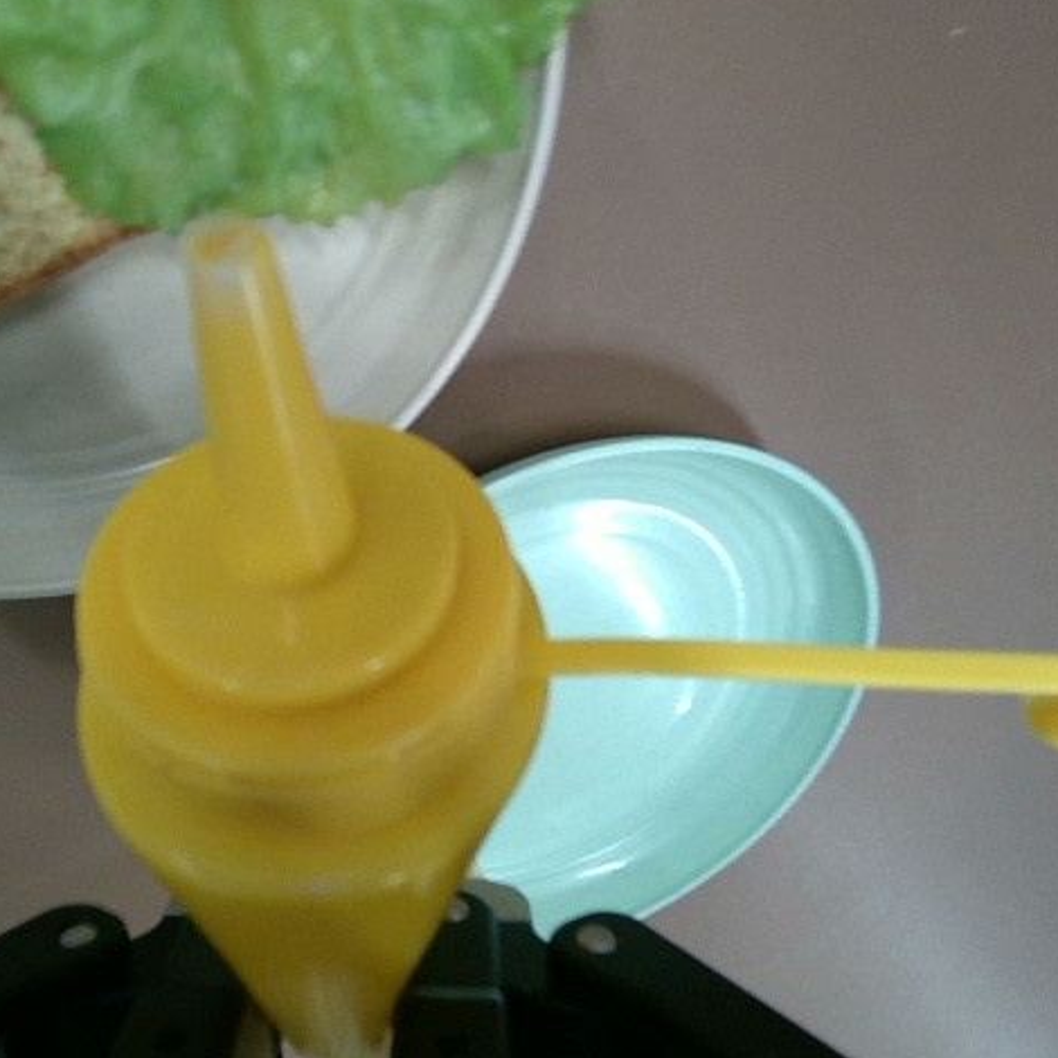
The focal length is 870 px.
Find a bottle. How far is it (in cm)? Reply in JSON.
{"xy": [298, 705], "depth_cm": 7.9}
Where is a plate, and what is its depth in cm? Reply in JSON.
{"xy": [154, 435], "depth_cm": 18.9}
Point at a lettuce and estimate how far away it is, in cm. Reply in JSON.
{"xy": [266, 77], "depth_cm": 13.8}
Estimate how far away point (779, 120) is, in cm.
20.5
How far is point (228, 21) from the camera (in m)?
0.129
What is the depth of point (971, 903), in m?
0.459
